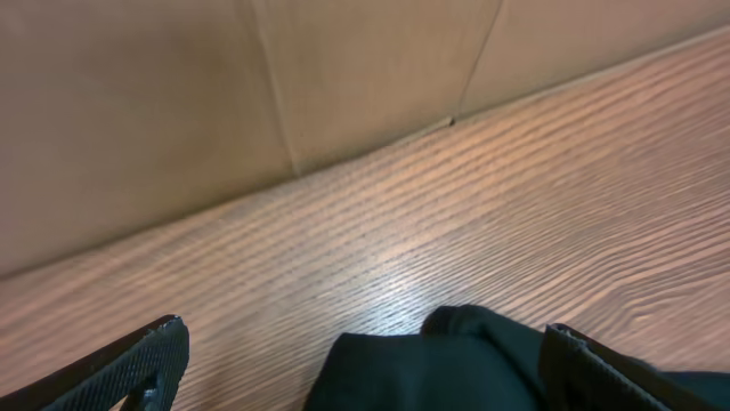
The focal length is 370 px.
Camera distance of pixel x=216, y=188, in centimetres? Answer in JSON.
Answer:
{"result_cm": 24.0}
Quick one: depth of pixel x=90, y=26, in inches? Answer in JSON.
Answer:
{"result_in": 5.1}
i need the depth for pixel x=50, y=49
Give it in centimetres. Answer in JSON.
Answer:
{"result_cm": 13.0}
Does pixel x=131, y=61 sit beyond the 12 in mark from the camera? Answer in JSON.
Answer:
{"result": false}
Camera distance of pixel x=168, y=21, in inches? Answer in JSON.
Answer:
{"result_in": 5.5}
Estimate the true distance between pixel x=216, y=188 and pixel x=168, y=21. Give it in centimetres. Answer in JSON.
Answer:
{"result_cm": 11.9}
